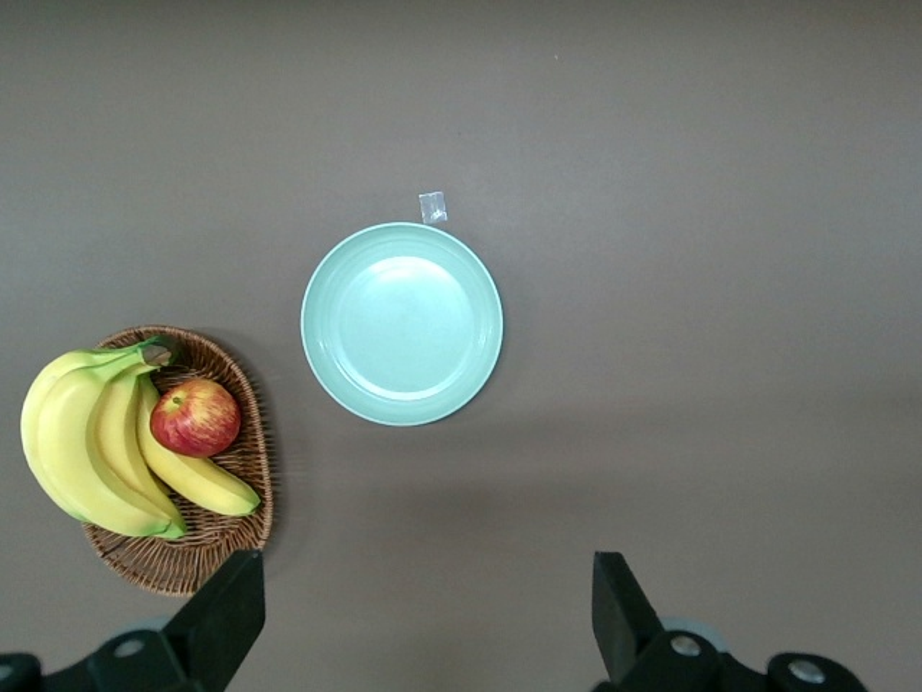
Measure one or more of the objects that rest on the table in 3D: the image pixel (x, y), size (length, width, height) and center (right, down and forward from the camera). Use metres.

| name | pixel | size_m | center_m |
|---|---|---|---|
| turquoise plate | [402, 323] | [0.193, 0.192, 0.021] | [-0.058, -0.021, 0.558] |

